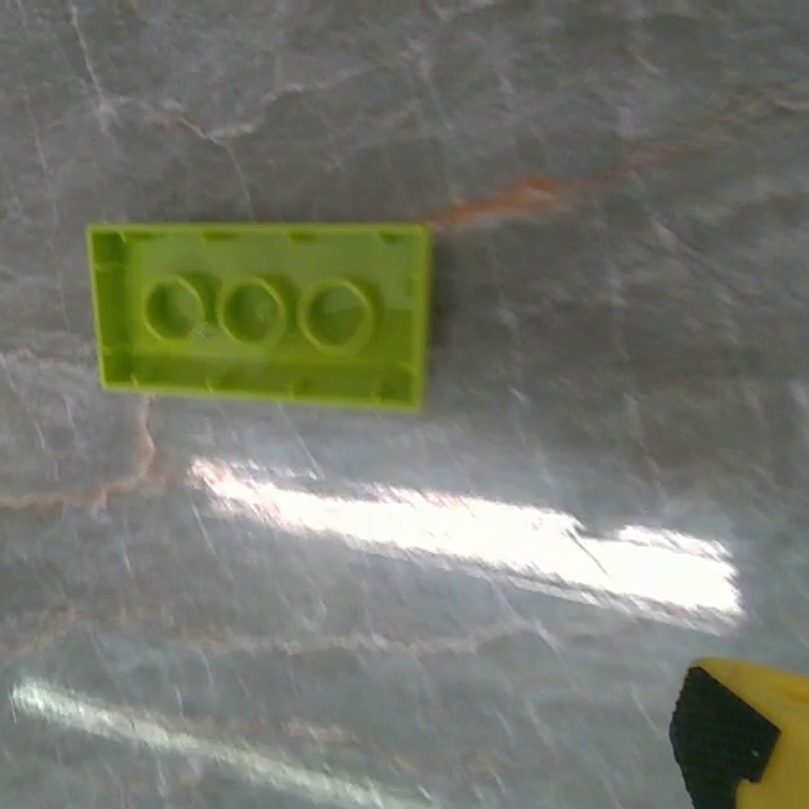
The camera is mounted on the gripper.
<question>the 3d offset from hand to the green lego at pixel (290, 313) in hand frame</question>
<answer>Left: 0.7 cm; up: 3.5 cm; forward: 5.6 cm</answer>
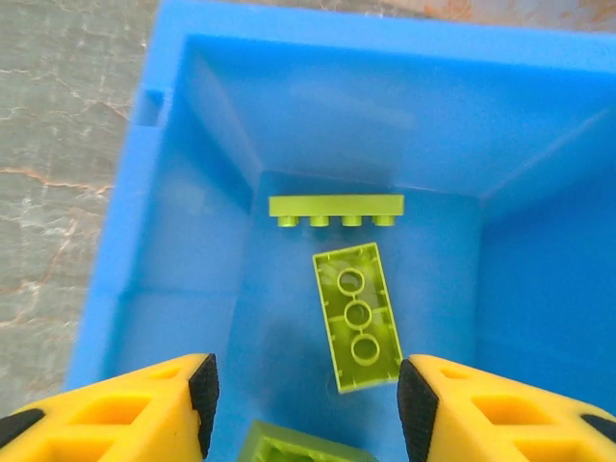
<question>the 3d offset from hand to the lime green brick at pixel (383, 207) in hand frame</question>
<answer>Right: 3.7 cm; up: 0.1 cm; forward: 10.7 cm</answer>
